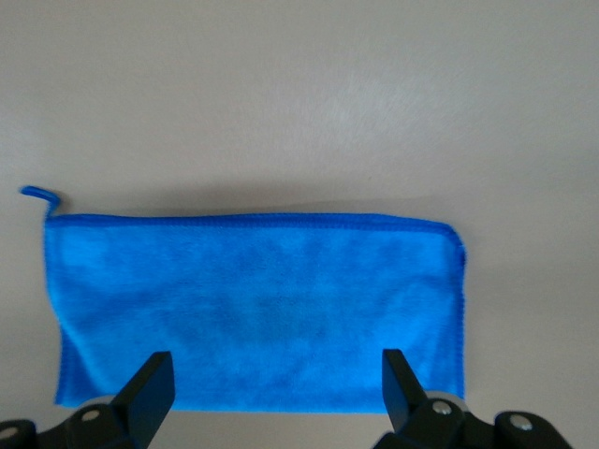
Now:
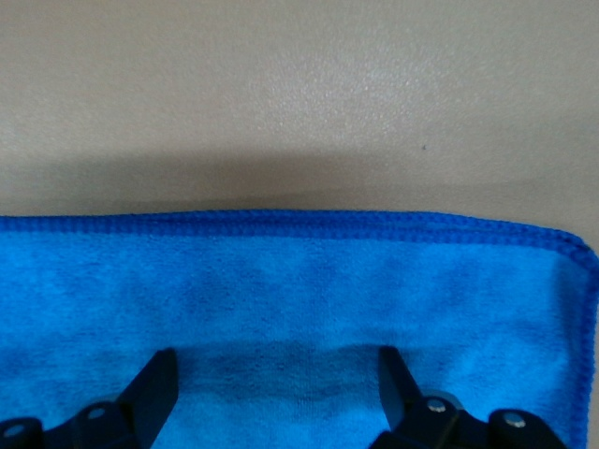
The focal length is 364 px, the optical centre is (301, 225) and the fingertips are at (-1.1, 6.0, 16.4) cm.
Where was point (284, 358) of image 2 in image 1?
[293, 297]
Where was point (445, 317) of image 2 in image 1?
[383, 273]
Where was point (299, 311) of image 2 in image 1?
[302, 270]
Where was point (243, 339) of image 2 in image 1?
[270, 286]
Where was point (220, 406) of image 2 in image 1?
[256, 326]
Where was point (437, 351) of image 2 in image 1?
[380, 292]
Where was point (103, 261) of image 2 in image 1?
[194, 241]
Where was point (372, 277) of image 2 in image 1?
[342, 250]
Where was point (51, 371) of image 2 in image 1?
[162, 304]
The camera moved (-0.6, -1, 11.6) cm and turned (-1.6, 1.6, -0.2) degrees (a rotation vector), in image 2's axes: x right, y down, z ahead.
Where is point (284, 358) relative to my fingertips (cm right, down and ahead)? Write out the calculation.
In image 1: (293, 297)
Lens distortion: small
With the camera's turn undone = (293, 297) rotated by (1.6, -1.6, 0.2) degrees = (283, 287)
Disparity in y = 287 - 358 = -71 px
Pixels from centre = 287 - 225 = 62 px
Depth = (focal length * move down - pixels from centre * move ahead) / disparity = (364 * (-1) - 62 * 11.6) / (-71) = (-364 - 719.2) / (-71) = -1083.2 / (-71) = 15.3 cm
Right of the camera = (x - centre x) * depth / focal length = (284 - 301) * 15.3 / 364 = -0.7 cm
Down from the camera = (y - centre y) * depth / focal length = (358 - 225) * 15.3 / 364 = 5.6 cm
From the fingertips = (right, down, depth) - fingertips = (-0.7, 5.6, 15.3) - (-1.1, 6.0, 16.4) = (0.4, -0.4, -1.1) cm
Would the fingertips close on that exact spot? yes
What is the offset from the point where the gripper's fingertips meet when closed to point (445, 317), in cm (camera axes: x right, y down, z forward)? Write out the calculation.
In image 1: (383, 273)
Lens distortion: small
With the camera's turn undone = (383, 273) rotated by (1.6, -1.6, 0.2) degrees = (372, 263)
Disparity in x = 372 - 445 = -73 px
Pixels from centre = 372 - 301 = 71 px
Depth = (focal length * move right - pixels from centre * move ahead) / disparity = (364 * (-0.6) - 71 * 11.6) / (-73) = (-218.4 - 823.6) / (-73) = -1042 / (-73) = 14.3 cm
Right of the camera = (x - centre x) * depth / focal length = (445 - 301) * 14.3 / 364 = 5.7 cm
Down from the camera = (y - centre y) * depth / focal length = (317 - 225) * 14.3 / 364 = 3.6 cm
From the fingertips = (right, down, depth) - fingertips = (5.7, 3.6, 14.3) - (-1.1, 6.0, 16.4) = (6.8, -2.4, -2.1) cm
Would the fingertips close on that exact spot? no
